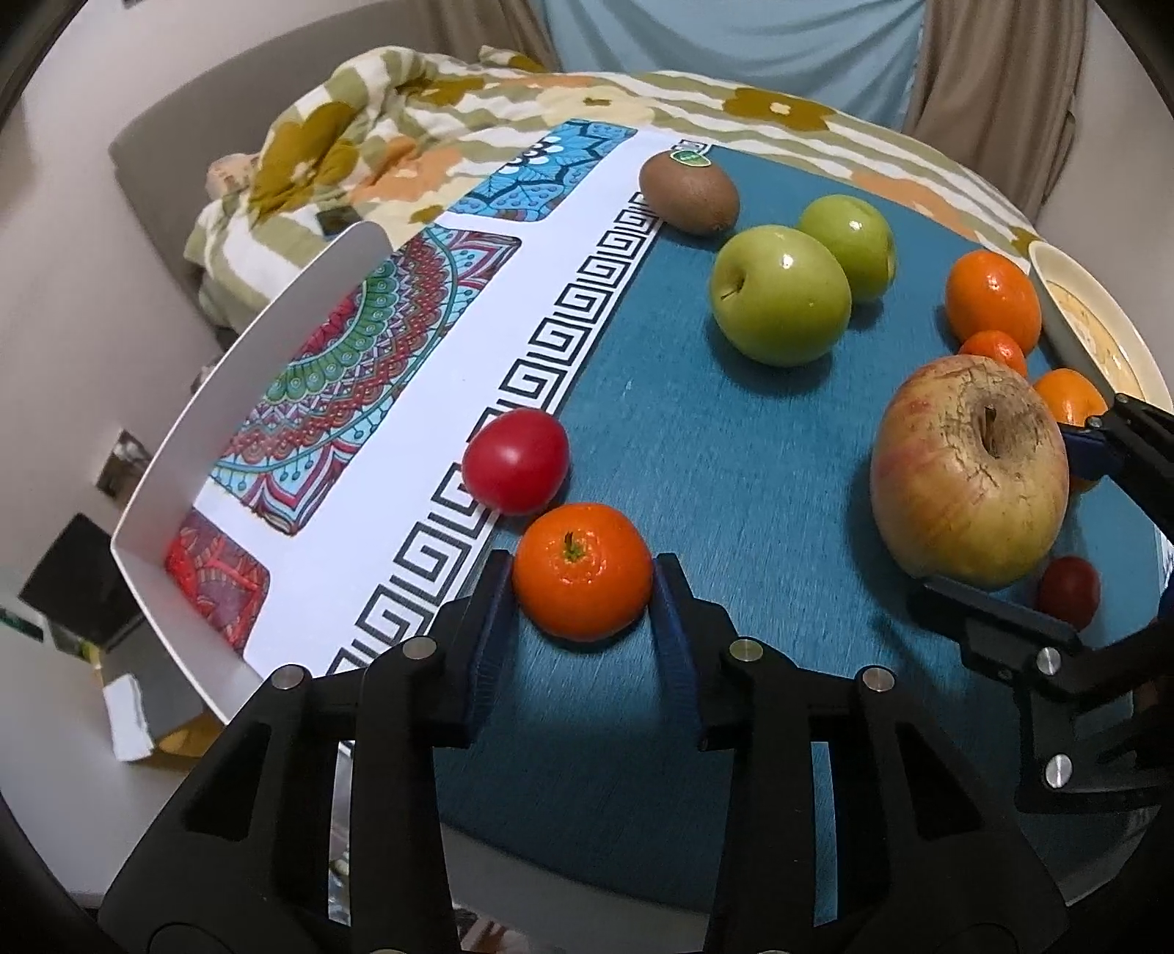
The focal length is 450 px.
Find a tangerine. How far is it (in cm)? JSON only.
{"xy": [580, 561], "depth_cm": 10.4}
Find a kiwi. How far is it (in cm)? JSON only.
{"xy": [690, 197], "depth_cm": 19.3}
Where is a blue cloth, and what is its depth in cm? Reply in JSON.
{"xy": [735, 465], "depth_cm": 14.7}
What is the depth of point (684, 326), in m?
0.182
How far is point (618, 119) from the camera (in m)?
0.746
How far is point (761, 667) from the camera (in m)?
0.070
